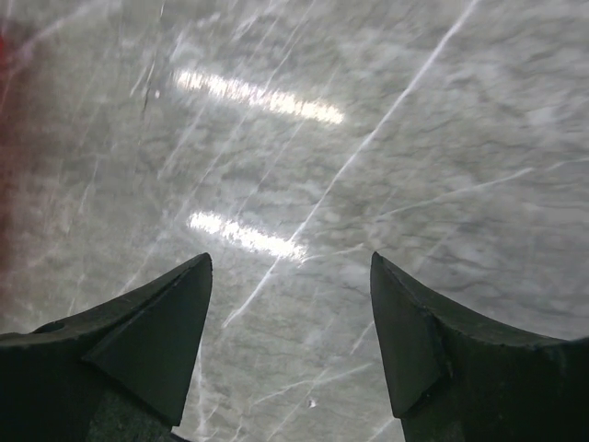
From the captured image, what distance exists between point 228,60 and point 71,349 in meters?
0.22

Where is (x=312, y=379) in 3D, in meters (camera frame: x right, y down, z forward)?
(0.007, 0.113, 0.253)

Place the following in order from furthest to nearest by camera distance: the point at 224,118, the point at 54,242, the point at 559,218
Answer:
the point at 54,242 > the point at 224,118 > the point at 559,218

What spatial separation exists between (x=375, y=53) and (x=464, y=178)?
0.09m

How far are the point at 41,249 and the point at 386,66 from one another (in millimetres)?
304

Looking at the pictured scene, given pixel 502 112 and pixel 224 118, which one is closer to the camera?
pixel 502 112

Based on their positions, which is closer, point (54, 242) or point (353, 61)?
point (353, 61)

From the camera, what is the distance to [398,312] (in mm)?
103

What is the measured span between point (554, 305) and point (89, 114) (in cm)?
34.0

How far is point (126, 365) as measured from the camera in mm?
79

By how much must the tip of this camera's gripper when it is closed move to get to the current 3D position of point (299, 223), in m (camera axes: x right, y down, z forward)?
(0.004, -0.016, 0.092)

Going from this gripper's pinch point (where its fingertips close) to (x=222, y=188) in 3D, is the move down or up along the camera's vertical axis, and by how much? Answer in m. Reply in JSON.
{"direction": "up", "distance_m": 0.040}

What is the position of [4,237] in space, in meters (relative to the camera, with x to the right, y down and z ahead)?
(-0.256, 0.016, 0.308)

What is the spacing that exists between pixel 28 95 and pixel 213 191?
176 mm

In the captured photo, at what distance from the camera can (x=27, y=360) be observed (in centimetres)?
5.2

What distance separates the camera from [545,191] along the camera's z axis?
204mm

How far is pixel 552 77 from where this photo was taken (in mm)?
196

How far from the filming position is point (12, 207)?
0.991ft

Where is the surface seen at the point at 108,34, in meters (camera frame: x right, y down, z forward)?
(-0.141, -0.134, 0.260)

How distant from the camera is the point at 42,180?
291mm

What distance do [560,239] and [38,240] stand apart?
1.247ft

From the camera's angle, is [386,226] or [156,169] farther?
[156,169]

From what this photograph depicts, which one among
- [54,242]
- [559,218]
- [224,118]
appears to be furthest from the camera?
[54,242]

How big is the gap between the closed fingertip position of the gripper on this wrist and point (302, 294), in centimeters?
10.3

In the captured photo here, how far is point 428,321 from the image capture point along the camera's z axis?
3.22 inches

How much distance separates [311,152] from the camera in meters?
0.23

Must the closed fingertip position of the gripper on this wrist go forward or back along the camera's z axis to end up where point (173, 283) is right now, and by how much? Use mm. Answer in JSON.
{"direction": "back", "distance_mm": 38}
